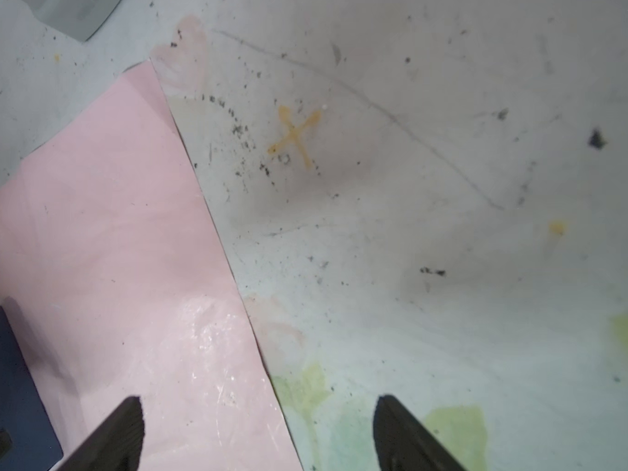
Prompt: How much further from the lens than the surface at x=282, y=312 is the surface at x=93, y=327?
Response: 1.4 inches

Prompt: How much further from the lens than the surface at x=465, y=350 is the surface at x=232, y=325?
Response: 1.0 inches

Prompt: How much further from the lens than the surface at x=475, y=86 is the surface at x=107, y=177?
Response: 1.7 inches

Prompt: Compute the norm of the vector from the paper near x=112, y=231 to the surface at x=465, y=350.
Response: 7.3 inches

